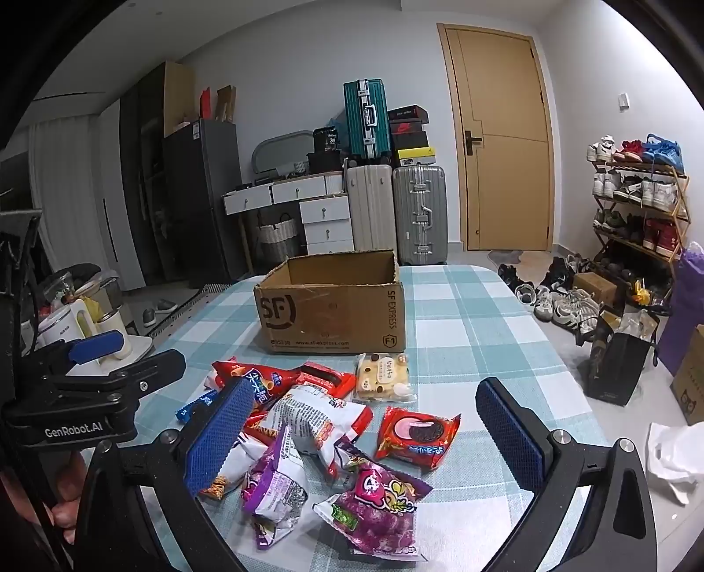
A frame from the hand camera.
In the real scene, the spot at pixel (466, 248) and the spot at pixel (463, 230) are separated by eighteen centimetres, point to point.
In this image, the depth of the spot at pixel (466, 248) is roughly two hundred fifty-six centimetres.
The spot at pixel (303, 269) sits fifty-three centimetres from the camera.
Of the spot at pixel (144, 267) and the spot at pixel (397, 246), the camera is farther from the spot at pixel (144, 267).
The spot at pixel (303, 269) and the spot at pixel (144, 267) sit about three hundred thirty-two centimetres from each other.
The actual distance between the spot at pixel (397, 246) and the spot at pixel (243, 489) is close to two hundred nine centimetres.
From where the picture was taken, the spot at pixel (358, 504) is about fifteen centimetres away.
